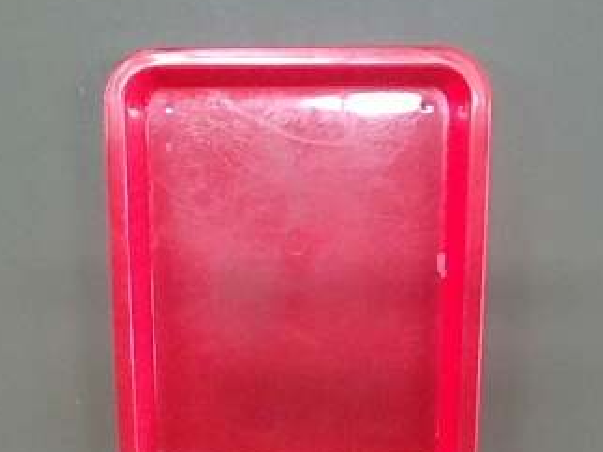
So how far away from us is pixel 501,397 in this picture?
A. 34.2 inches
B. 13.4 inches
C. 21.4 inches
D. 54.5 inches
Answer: C.
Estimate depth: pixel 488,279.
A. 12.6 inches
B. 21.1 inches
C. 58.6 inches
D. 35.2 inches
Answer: B.
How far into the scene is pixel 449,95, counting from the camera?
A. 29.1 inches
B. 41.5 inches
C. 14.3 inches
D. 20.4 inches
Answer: D.
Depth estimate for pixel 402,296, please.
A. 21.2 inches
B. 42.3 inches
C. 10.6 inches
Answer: A.
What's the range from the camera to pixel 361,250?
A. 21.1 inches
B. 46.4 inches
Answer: A.
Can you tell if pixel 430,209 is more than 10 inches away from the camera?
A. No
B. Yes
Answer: B.
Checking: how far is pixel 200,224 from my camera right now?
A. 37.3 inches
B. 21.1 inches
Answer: B.
